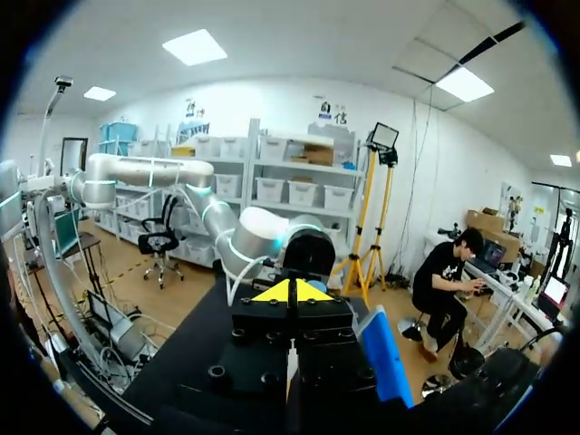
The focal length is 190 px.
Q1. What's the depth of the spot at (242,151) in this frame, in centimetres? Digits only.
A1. 190.5

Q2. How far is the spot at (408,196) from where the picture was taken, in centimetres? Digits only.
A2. 223.6

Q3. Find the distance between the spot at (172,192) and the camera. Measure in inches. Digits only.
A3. 78.5

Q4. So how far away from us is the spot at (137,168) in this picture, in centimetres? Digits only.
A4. 45.3

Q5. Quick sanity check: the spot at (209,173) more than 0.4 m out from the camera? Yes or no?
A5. yes

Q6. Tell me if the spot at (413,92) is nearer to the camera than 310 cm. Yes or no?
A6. yes

